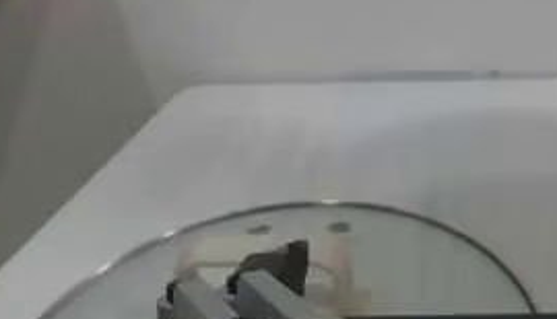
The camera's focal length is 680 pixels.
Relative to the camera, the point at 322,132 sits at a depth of 62 cm.
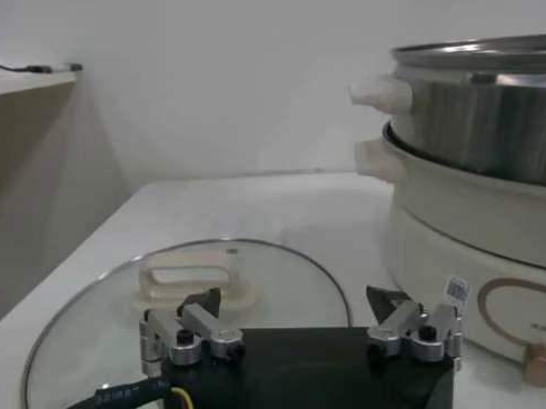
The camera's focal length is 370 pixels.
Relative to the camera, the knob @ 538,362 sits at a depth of 24 cm.
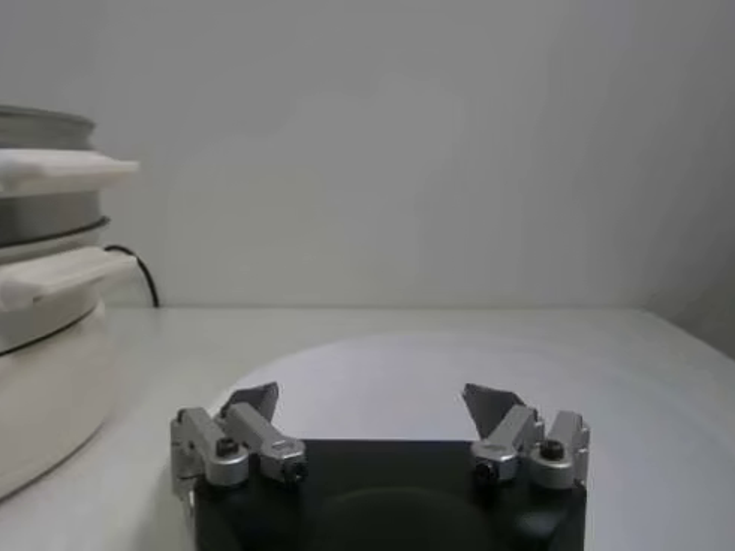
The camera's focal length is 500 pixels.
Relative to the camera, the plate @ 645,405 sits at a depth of 35 cm.
